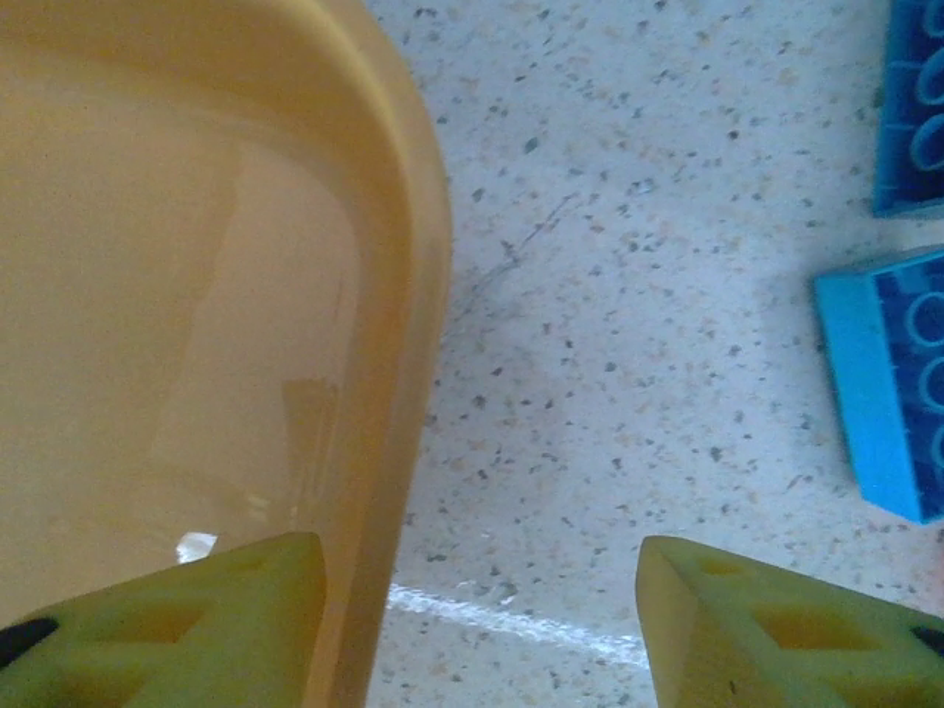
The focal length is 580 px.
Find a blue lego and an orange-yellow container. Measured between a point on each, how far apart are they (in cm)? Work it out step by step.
Blue lego: at (879, 309), depth ≈ 13.3 cm
Orange-yellow container: at (224, 207), depth ≈ 14.2 cm
Gap in the image plane ≈ 16.0 cm
Depth gap = 14.2 - 13.3 = 0.9 cm
Straight-line distance = √(gap in the image plane² + depth gap²) = √(16.0² + 0.9²) = 16.0 cm
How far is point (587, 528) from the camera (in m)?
0.157
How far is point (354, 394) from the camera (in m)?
0.146
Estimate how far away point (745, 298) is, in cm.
15.5
